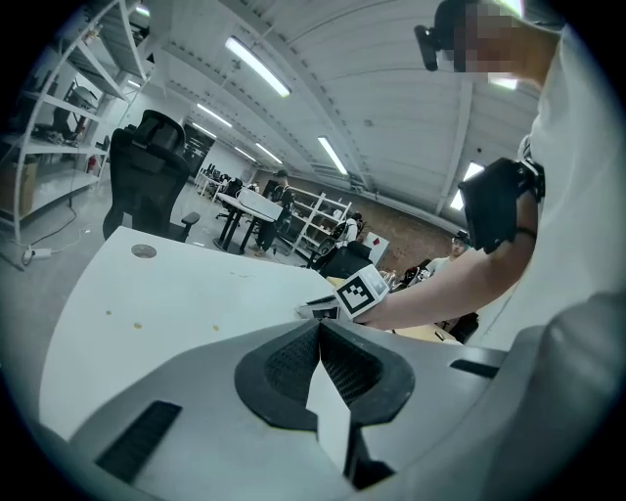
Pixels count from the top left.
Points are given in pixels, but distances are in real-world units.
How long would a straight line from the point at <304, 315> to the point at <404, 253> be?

Somewhere around 12.2 ft.

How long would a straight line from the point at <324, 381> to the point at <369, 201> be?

Somewhere around 14.7 ft.

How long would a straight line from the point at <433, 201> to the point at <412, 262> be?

Somewhere around 5.1 ft.

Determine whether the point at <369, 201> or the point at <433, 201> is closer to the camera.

Going with the point at <433, 201>.

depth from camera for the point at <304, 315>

I'd estimate 1.1 ft.

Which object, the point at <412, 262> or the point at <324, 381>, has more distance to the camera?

The point at <412, 262>, by depth.

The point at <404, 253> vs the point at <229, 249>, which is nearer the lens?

The nearer one is the point at <229, 249>.

